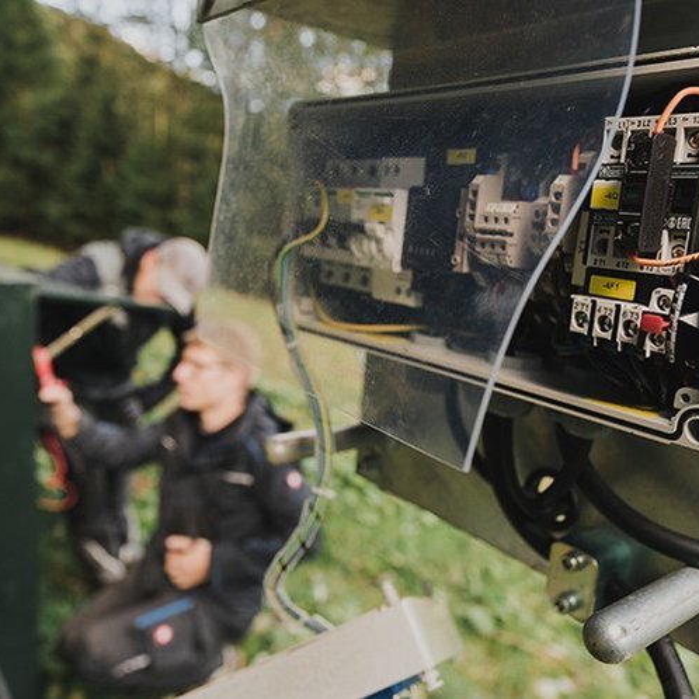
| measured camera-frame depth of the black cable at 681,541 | 663 millimeters. |
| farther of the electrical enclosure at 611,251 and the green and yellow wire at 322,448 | The green and yellow wire. |
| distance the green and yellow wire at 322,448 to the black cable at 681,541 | 265 millimeters. |
